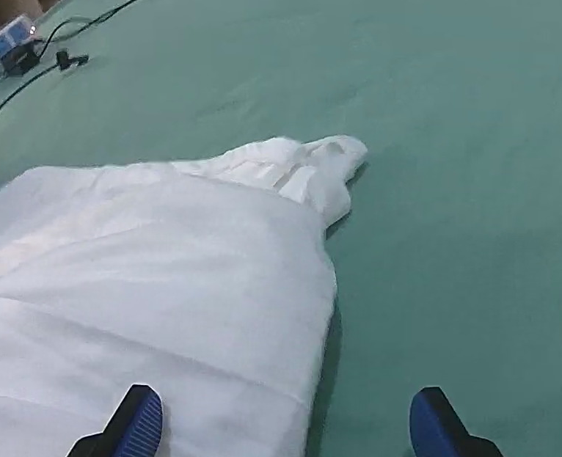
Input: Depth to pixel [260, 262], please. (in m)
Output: 0.15 metres
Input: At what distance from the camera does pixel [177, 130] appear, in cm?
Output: 33 centimetres
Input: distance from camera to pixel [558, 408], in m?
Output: 0.14 metres
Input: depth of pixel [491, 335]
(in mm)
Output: 166 millimetres
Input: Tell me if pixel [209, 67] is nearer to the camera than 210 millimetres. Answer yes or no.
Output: no
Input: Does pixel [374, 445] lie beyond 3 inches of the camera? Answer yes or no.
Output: yes
